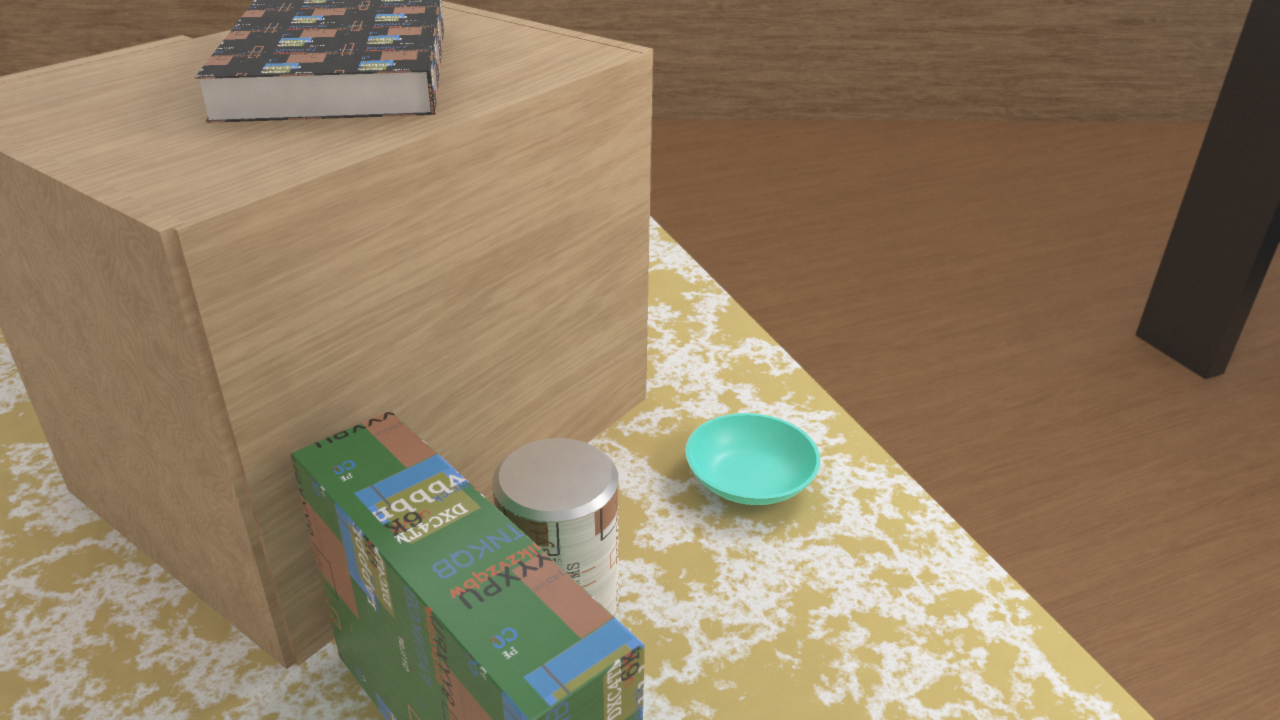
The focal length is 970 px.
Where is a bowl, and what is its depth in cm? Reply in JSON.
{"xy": [752, 458], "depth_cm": 74.6}
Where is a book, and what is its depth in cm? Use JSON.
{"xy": [326, 61], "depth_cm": 54.5}
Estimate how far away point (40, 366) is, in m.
0.616
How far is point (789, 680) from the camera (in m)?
0.579
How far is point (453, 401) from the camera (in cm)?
61.4
